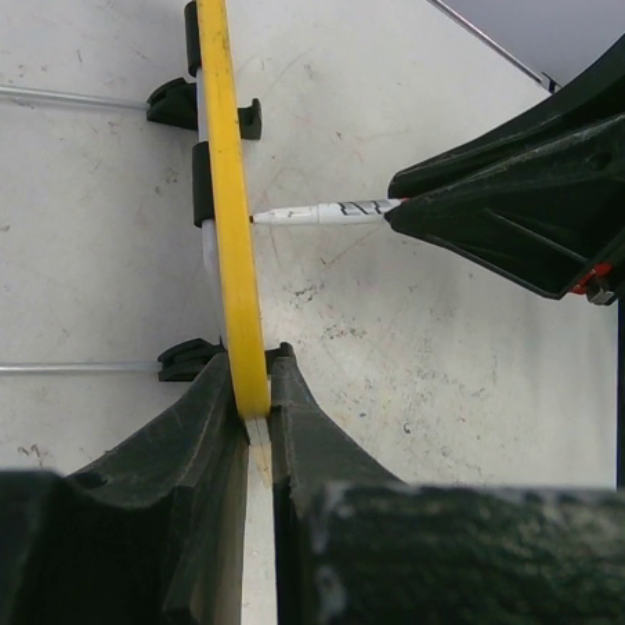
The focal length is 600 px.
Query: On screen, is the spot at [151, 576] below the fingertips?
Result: yes
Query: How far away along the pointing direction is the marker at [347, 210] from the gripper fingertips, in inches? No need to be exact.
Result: 4 inches
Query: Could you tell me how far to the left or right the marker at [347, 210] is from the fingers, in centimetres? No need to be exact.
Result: 3 centimetres right
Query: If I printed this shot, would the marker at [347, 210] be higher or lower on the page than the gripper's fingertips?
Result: higher
